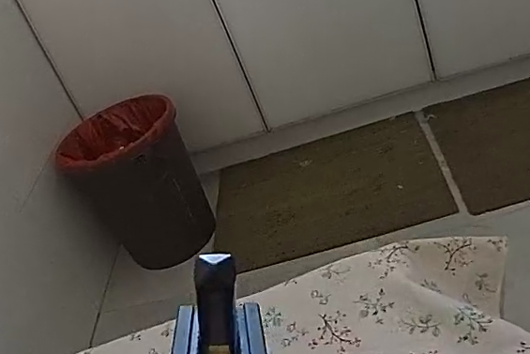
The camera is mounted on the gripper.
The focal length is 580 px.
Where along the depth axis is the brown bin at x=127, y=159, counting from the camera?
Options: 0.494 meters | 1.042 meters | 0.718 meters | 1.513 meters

1.042 meters

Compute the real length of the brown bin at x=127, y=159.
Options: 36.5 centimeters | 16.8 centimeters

36.5 centimeters

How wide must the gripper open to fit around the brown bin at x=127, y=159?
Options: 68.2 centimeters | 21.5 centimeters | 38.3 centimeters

21.5 centimeters

